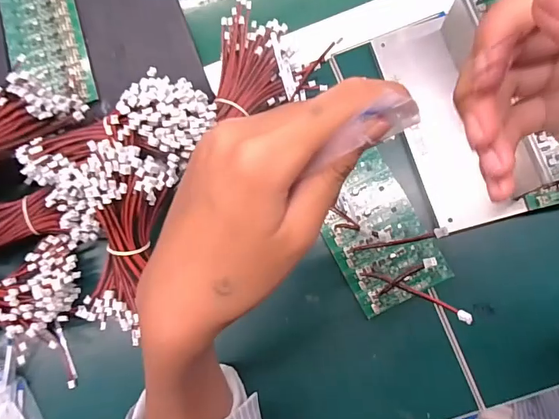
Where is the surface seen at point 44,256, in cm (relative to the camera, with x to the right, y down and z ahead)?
(-22.3, 4.4, 37.3)

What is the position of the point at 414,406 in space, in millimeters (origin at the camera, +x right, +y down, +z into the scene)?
(112, 165, 346)

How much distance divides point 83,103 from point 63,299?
191mm

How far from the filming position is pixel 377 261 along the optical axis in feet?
1.206

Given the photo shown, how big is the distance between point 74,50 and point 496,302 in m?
0.478

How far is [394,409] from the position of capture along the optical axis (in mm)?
346

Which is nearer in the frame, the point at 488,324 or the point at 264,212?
the point at 264,212

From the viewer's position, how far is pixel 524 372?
13.40 inches

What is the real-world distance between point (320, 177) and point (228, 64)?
269 mm

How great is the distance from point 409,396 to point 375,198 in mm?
171

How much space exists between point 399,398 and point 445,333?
6.7 centimetres

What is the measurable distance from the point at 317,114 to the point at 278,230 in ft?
0.146

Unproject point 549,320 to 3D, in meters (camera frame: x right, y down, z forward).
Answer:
(0.217, 0.089, 0.339)

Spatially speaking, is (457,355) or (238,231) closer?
(238,231)

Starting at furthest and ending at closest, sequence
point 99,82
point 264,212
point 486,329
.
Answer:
point 99,82
point 486,329
point 264,212

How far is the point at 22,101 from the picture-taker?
348mm

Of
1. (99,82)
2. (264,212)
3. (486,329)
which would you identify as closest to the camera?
(264,212)

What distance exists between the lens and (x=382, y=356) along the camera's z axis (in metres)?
0.358

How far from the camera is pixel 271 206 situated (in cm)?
14.5

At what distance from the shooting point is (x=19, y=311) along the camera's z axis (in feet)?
1.118

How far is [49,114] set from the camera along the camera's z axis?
36.0cm

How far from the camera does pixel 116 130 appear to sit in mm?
331

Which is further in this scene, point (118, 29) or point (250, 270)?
point (118, 29)
